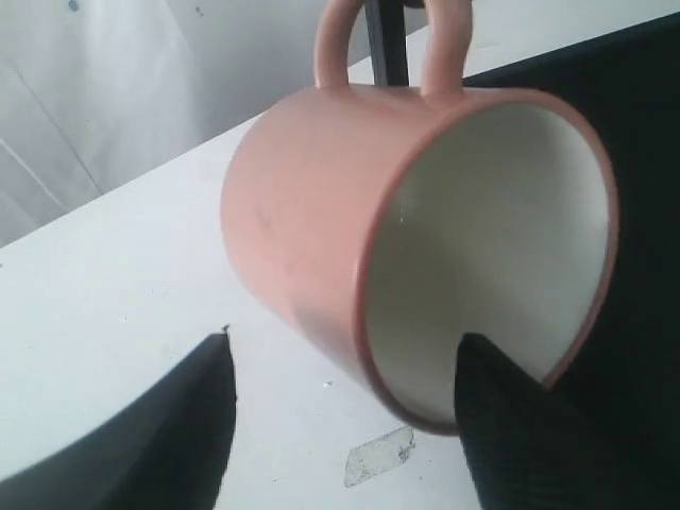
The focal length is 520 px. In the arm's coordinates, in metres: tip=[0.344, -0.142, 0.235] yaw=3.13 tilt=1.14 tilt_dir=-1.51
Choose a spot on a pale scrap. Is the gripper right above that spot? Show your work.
Pale scrap: at (378, 456)
Going straight down, the gripper lands at: (345, 370)
Offset right in the picture ≈ -0.011 m (measured parallel to the ground, though from here the point appears right of the landing spot)
Offset up in the picture ≈ 0.069 m (measured parallel to the ground, though from here the point appears below the landing spot)
Picture right, in the arm's axes = (cos(yaw), sin(yaw)) = (cos(3.13), sin(3.13)) = (-1.000, 0.012)
Picture up, in the arm's axes = (-sin(yaw), cos(yaw)) = (-0.012, -1.000)
Move = offset right × picture right + offset up × picture up = -0.011 × (-1.000, 0.012) + 0.069 × (-0.012, -1.000) = (0.010, -0.069) m
New position = tip + move = (0.344, -0.142) + (0.010, -0.069) = (0.354, -0.211) m
Length of the move = √(0.010² + (-0.069)²) = 0.070 m
Lined up (within 0.02 m)? 0.070 ≥ 0.02, so no
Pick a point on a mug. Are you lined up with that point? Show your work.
Mug: at (309, 224)
Going straight down, the gripper lands at: (345, 370)
Offset right in the picture ≈ -0.004 m
Offset up in the picture ≈ 0.021 m
Picture right, in the arm's axes = (cos(yaw), sin(yaw)) = (cos(3.13), sin(3.13)) = (-1.000, 0.012)
Picture up, in the arm's axes = (-sin(yaw), cos(yaw)) = (-0.012, -1.000)
Move = offset right × picture right + offset up × picture up = -0.004 × (-1.000, 0.012) + 0.021 × (-0.012, -1.000) = (0.004, -0.021) m
New position = tip + move = (0.344, -0.142) + (0.004, -0.021) = (0.348, -0.163) m
Length of the move = √(0.004² + (-0.021)²) = 0.021 m
Lined up (within 0.02 m)? 0.021 ≥ 0.02, so no
